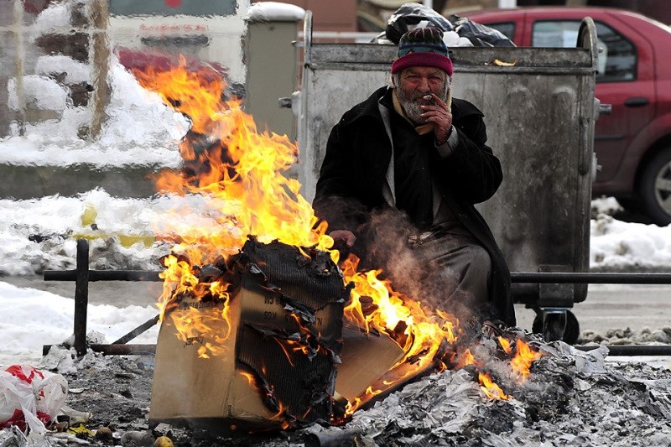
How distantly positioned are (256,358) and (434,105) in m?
2.36

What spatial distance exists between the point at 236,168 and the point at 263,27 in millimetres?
7513

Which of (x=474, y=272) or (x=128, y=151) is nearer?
(x=474, y=272)

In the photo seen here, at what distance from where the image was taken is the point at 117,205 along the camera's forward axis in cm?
1942

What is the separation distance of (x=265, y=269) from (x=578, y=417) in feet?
5.04

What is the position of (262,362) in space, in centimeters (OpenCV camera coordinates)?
(-27, 52, 870)

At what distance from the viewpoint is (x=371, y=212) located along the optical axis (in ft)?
35.9

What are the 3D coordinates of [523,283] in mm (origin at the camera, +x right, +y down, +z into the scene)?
(1061, 336, 13242)

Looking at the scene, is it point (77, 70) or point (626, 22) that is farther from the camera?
point (626, 22)

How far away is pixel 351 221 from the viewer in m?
11.0

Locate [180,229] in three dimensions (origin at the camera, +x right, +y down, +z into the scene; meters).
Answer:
(-0.74, 0.03, 11.25)

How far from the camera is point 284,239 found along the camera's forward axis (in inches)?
392

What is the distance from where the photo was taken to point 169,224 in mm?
12852

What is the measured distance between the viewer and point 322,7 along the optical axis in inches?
1212

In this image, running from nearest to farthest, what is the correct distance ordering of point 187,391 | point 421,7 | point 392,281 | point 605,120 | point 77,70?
point 187,391 < point 392,281 < point 421,7 < point 77,70 < point 605,120

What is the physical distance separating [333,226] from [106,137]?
823 centimetres

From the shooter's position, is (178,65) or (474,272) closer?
(474,272)

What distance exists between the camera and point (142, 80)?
15312 millimetres

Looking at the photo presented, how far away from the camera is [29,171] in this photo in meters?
19.7

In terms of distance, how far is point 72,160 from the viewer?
1912 cm

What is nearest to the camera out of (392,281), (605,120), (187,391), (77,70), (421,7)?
(187,391)

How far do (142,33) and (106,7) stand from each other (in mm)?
438

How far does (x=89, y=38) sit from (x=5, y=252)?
2.79 meters
